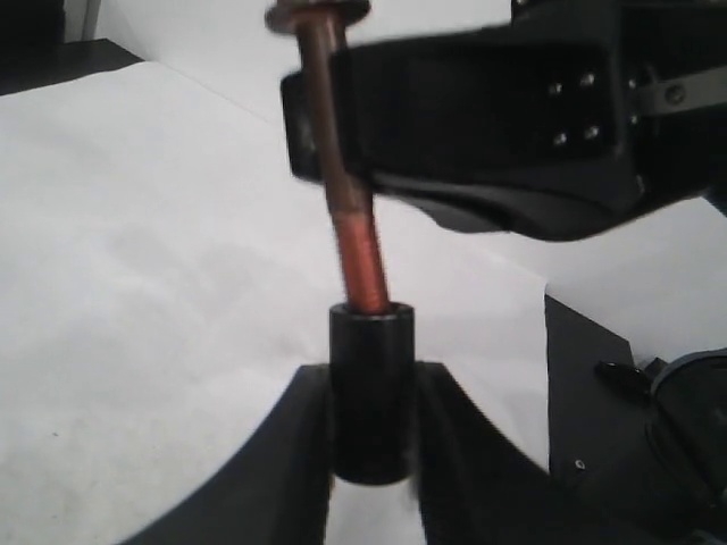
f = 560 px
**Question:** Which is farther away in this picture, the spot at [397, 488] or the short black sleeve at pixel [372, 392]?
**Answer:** the spot at [397, 488]

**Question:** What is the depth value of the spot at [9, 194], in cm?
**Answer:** 43.4 cm

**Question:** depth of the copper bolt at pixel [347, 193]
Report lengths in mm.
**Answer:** 113 mm

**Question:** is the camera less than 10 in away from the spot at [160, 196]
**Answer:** nope

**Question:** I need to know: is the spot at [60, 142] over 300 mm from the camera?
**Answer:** yep

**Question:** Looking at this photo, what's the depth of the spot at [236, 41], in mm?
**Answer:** 666 mm

